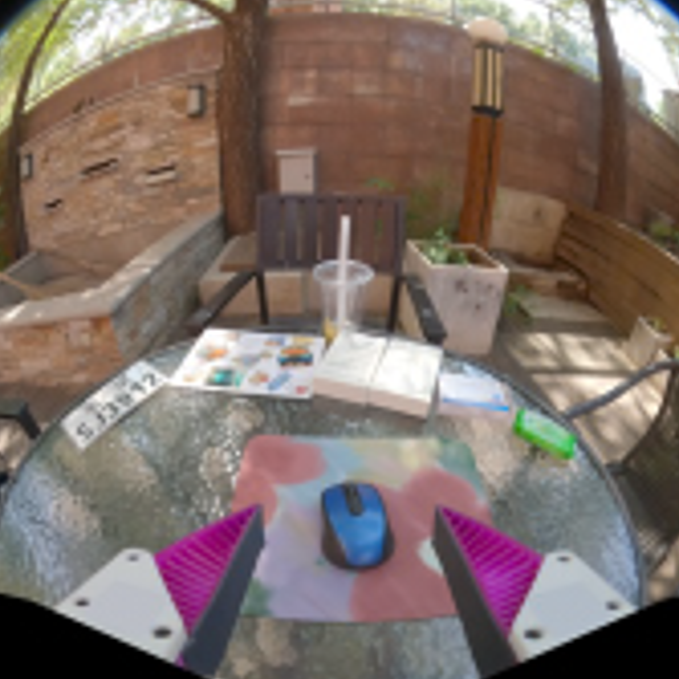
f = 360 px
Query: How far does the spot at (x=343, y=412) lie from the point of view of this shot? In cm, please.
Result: 43.0 cm
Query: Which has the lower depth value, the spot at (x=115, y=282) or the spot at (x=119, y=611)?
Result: the spot at (x=119, y=611)
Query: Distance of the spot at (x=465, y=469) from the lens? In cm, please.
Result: 35.3 cm
